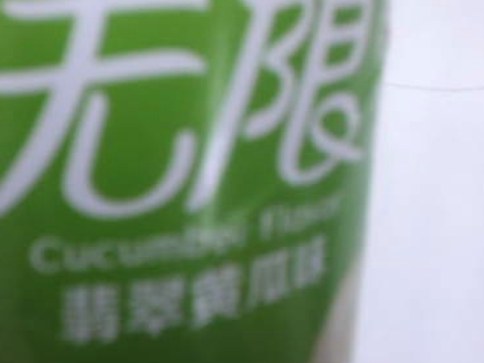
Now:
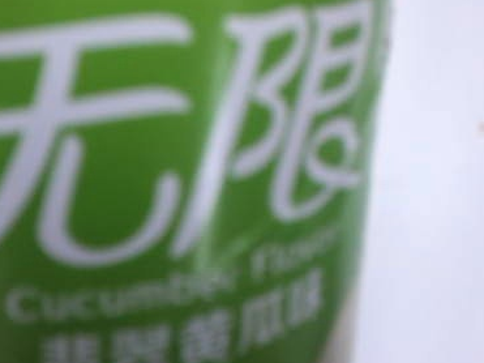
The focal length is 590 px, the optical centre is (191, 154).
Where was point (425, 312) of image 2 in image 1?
out of view
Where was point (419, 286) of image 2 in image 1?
out of view
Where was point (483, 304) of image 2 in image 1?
out of view
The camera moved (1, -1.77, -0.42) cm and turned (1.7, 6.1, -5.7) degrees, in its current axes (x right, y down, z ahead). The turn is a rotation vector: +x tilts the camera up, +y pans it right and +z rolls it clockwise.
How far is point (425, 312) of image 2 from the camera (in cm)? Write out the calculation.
In image 1: out of view, so can't triangulate
Depth ≈ 22.1 cm
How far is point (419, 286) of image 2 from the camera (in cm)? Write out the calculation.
In image 1: out of view, so can't triangulate
Depth ≈ 22.1 cm
